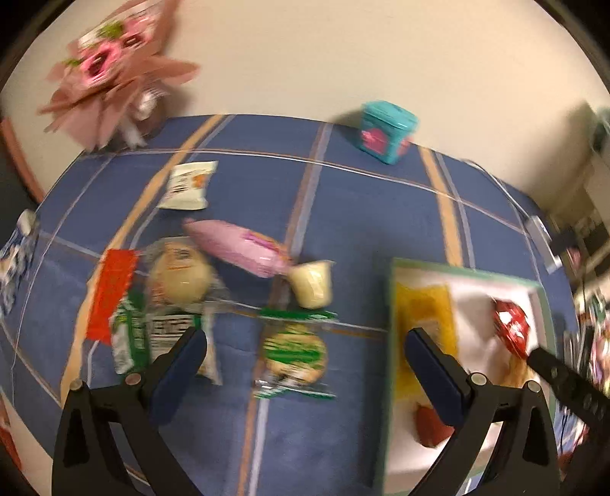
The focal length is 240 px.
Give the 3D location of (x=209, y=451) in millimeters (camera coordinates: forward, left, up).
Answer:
(138, 80, -162)

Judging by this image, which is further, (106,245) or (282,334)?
(106,245)

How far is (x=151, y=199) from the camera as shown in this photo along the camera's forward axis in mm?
270

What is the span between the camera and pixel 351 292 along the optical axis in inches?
8.90

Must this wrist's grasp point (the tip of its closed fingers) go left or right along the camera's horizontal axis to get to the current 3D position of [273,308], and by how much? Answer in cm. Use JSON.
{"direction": "left", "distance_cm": 2.8}

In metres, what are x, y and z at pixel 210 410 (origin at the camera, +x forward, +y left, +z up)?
(0.159, 0.080, -0.126)

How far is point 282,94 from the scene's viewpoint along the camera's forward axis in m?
0.363

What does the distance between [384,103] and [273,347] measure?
378mm

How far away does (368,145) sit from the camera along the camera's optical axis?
1.113 ft

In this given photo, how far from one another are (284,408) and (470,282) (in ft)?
0.813

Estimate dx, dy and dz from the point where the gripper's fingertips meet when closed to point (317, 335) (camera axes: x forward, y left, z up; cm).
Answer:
(5.3, -1.1, -2.5)

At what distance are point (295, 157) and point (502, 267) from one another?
35.9 cm

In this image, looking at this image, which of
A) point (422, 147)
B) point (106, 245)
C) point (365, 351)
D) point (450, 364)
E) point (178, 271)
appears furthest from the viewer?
point (422, 147)

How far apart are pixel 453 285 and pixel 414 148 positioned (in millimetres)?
296

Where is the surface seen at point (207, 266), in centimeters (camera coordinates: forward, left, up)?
(19.7, 8.6, -0.3)

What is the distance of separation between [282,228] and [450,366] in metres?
0.218

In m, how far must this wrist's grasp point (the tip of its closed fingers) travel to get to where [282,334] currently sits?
0.060

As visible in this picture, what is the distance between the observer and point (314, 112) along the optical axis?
38.9cm

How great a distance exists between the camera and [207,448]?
13.9 cm

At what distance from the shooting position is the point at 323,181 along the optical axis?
301mm

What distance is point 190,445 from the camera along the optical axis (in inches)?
5.43

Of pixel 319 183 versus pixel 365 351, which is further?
pixel 319 183

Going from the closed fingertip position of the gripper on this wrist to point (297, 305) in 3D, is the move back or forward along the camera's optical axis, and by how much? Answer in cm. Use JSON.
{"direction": "forward", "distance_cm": 8.5}

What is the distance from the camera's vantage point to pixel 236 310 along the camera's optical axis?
8.19 inches

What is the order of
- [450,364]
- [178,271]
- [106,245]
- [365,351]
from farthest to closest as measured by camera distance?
[106,245], [365,351], [178,271], [450,364]

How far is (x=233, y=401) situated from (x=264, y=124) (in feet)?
1.407

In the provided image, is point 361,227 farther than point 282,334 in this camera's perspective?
Yes
